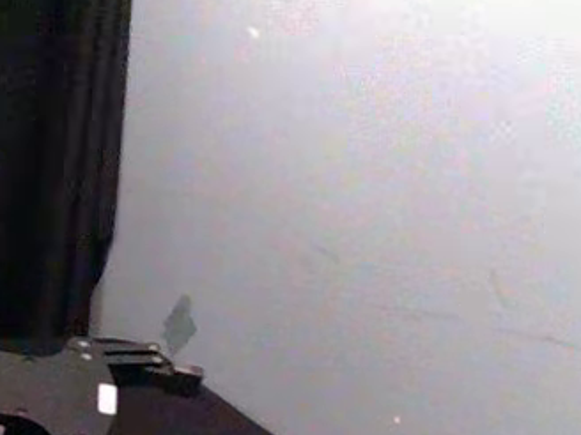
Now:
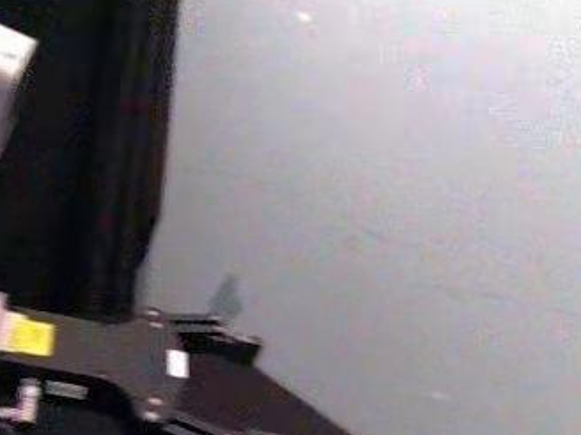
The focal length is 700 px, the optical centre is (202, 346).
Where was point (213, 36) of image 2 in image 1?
[164, 52]
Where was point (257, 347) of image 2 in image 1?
[198, 377]
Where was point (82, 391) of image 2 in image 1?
[1, 431]
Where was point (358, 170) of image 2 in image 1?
[311, 188]
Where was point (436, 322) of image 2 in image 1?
[392, 344]
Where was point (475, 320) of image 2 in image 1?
[431, 342]
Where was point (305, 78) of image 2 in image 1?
[256, 94]
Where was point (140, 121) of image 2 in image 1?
[92, 138]
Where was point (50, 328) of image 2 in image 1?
out of view
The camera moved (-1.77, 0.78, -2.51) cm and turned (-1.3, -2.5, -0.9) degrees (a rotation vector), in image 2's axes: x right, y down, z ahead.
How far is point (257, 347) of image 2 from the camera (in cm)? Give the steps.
In image 1: (198, 377)
Lens distortion: small
Without the rotation = (198, 377) rotated by (1.3, 2.5, 0.9) degrees = (228, 361)
Disparity in x = 228 − 257 = -29 px
Pixels from centre = 228 − 202 = 26 px
Depth = (focal length × move right − pixels from centre × move ahead) ÷ disparity = (700 × (-1.77) − 26 × (-2.51)) ÷ (-29) = (-1239 − (-65.26)) ÷ (-29) = -1173.74 ÷ (-29) = 40.5 cm
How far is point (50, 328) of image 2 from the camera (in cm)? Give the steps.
In image 1: out of view, so can't triangulate
Estimated depth ≈ 36.2 cm
